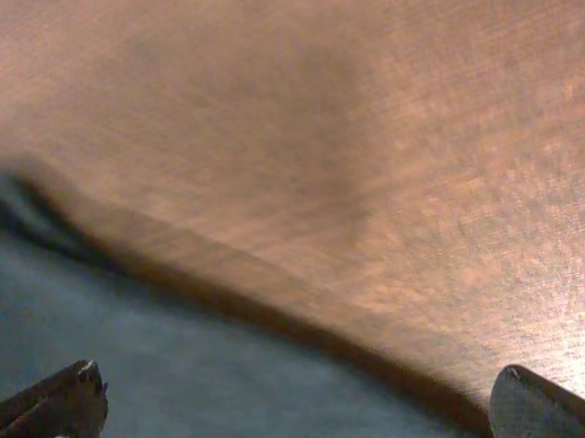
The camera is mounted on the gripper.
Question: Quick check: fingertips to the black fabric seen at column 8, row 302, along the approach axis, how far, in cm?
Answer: 10.5 cm forward.

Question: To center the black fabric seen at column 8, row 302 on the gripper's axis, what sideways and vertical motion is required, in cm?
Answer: It's 14.6 cm left and 5.0 cm down in the gripper's frame.

